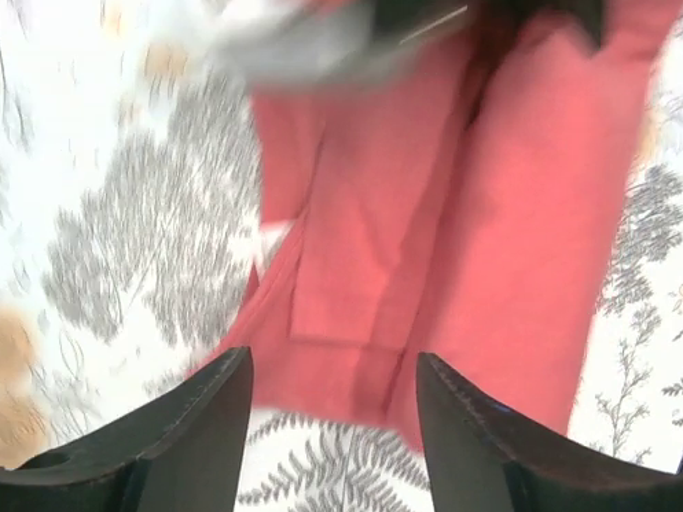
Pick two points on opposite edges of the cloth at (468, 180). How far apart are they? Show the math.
Actual span ≈ 15.9 cm
Edge pixels: (257, 121), (618, 223)
Span in the image = √((618 − 257)² + (223 − 121)²) = 375 px
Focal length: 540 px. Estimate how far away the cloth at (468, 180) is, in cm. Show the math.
Distance = focal length × actual span ÷ span in the image = 540 × 15.9 ÷ 375 = 22.9 cm
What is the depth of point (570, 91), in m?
0.204
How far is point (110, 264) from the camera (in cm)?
23.9
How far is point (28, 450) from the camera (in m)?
0.241
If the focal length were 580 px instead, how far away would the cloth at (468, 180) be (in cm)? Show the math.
Distance = focal length × actual span ÷ span in the image = 580 × 15.9 ÷ 375 = 24.6 cm
